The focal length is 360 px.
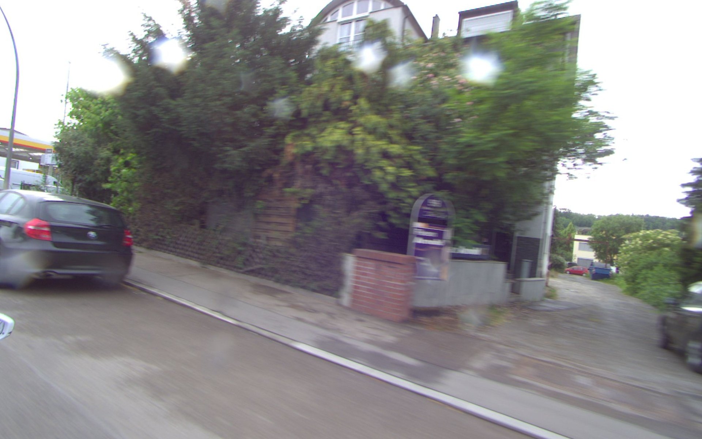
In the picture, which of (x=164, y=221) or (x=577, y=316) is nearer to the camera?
(x=164, y=221)

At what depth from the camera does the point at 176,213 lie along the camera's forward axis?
9.42 metres

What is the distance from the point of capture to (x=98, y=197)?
1254 cm

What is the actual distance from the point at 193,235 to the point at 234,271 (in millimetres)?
1725

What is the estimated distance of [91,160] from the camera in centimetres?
1175

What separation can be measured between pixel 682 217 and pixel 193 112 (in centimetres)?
1504

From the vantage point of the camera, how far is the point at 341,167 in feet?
22.0

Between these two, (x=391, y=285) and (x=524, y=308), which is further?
(x=524, y=308)

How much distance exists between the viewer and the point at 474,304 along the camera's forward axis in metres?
10.2

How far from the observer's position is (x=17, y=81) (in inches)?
608

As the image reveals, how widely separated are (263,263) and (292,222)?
107 cm

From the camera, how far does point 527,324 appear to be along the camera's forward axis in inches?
330

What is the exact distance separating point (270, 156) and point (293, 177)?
623mm

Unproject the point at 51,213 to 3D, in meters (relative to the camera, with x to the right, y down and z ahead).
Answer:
(-4.57, -0.23, 5.48)

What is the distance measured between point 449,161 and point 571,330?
5057 millimetres

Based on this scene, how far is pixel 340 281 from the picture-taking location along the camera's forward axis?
22.0 ft

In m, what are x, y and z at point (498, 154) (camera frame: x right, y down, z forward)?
(2.60, -1.27, 6.42)

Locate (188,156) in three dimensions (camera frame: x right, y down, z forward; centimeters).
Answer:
(-388, -165, 855)

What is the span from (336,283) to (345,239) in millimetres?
800

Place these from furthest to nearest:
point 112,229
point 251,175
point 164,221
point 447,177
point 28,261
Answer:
point 164,221 → point 251,175 → point 447,177 → point 112,229 → point 28,261

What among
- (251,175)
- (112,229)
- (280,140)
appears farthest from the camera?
(251,175)

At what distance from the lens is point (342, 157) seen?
6601 millimetres

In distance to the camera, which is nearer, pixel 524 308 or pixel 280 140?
pixel 280 140
